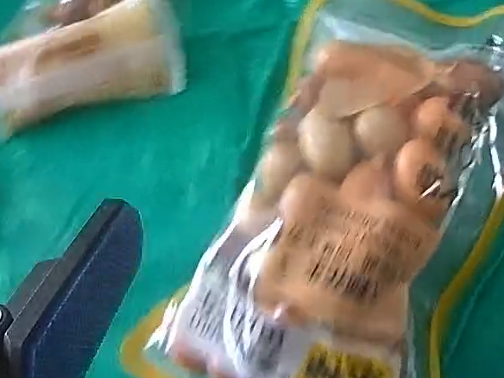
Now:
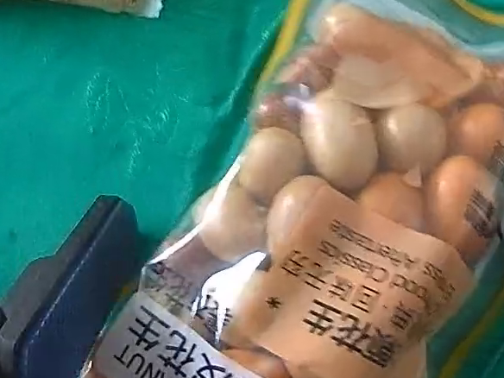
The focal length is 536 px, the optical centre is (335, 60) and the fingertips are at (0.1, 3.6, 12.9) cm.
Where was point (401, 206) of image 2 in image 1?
[369, 183]
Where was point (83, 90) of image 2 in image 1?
[142, 160]
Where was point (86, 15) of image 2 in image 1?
[129, 105]
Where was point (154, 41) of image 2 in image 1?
[185, 109]
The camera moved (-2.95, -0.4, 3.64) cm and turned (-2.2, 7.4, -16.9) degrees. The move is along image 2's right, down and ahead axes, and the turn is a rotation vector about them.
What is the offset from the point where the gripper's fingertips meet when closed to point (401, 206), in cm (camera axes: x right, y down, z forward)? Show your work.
Match in image 1: (369, 183)
Lens distortion: small
Corrected for the turn = (369, 183) rotated by (2.2, -7.4, 16.9) degrees = (267, 157)
Parallax in x = 267 - 401 = -134 px
Pixels from centre = 267 - 335 = -68 px
Depth = (focal length * move right - pixels from centre * move ahead) / parallax = (536 * (-2.95) - (-68) * 3.64) / (-134) = (-1581.2 - (-247.52)) / (-134) = -1333.68 / (-134) = 10.0 cm
Right of the camera = (x - centre x) * depth / focal length = (401 - 335) * 10.0 / 536 = 1.2 cm
Down from the camera = (y - centre y) * depth / focal length = (206 - 60) * 10.0 / 536 = 2.7 cm
Offset = (right, down, depth) - fingertips = (1.2, 2.7, 10.0) - (0.1, 3.6, 12.9) = (1.1, -0.9, -2.9) cm
Between the fingers? maybe
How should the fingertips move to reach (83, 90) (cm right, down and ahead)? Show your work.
Match in image 1: (142, 160)
Lens distortion: too large to triangulate
Depth ≈ 13.5 cm
Right of the camera ≈ -6.9 cm
Down from the camera ≈ 0.8 cm
Offset = (right, down, depth) - fingertips = (-6.9, 0.8, 13.5) - (0.1, 3.6, 12.9) = (-7.0, -2.8, 0.6) cm
Between the fingers? no
